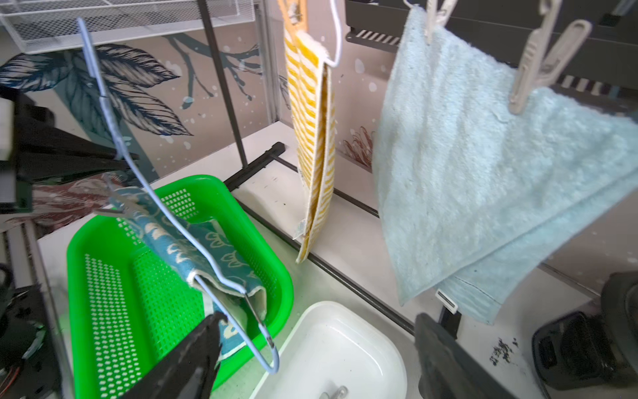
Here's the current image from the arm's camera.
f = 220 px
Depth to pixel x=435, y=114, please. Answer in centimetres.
27.0
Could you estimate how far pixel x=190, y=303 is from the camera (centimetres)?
41.0
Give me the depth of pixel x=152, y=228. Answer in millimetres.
282
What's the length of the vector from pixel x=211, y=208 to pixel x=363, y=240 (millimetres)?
363
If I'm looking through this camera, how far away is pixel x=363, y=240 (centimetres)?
51.4
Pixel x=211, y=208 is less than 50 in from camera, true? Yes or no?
yes
